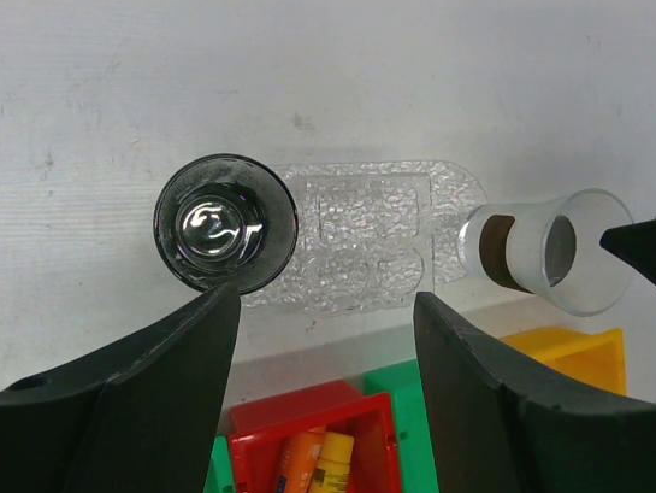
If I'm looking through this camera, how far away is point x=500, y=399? 68 millimetres
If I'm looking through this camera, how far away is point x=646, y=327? 554 millimetres
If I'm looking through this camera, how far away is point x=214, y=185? 317 millimetres
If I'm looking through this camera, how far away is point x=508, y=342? 457 millimetres
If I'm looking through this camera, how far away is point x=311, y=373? 412 millimetres
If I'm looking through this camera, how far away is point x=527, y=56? 485 millimetres
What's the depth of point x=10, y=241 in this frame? 335 millimetres
